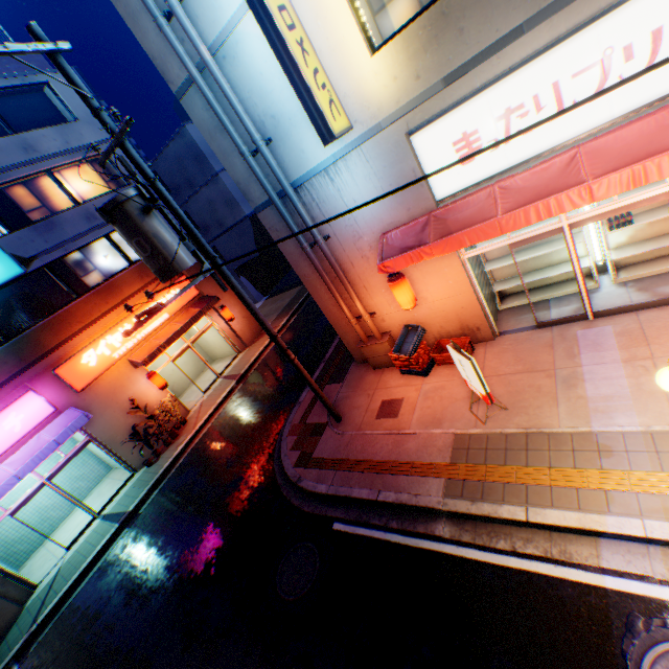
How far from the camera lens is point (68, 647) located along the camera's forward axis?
8.58m

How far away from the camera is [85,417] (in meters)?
12.3

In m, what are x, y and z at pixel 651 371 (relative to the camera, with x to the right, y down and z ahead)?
(5.59, 0.65, 5.90)

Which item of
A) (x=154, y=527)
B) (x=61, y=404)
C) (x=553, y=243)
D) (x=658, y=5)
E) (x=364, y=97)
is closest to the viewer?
(x=658, y=5)

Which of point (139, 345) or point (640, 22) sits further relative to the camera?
point (139, 345)

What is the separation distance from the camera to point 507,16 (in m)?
5.04

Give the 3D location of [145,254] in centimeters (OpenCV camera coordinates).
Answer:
(-350, -148, 620)

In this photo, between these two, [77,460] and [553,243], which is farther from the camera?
[77,460]

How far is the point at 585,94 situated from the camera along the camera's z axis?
212 inches

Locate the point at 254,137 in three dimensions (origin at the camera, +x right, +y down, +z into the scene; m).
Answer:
(-1.77, -4.35, 7.39)

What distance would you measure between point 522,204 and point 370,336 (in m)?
5.47

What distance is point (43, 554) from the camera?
12.9m

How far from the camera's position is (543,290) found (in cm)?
905

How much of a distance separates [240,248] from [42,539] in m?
18.6

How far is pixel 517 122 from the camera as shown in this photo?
19.5 ft

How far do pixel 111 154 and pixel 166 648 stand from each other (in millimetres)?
10098

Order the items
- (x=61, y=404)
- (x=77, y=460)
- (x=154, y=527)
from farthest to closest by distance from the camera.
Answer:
(x=77, y=460), (x=61, y=404), (x=154, y=527)

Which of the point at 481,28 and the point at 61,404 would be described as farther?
the point at 61,404

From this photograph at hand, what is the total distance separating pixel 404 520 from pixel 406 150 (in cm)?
727

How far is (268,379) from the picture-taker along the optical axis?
586 inches

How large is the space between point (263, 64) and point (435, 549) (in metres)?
9.70

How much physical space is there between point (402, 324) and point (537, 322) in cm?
331

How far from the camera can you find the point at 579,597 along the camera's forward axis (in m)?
4.34
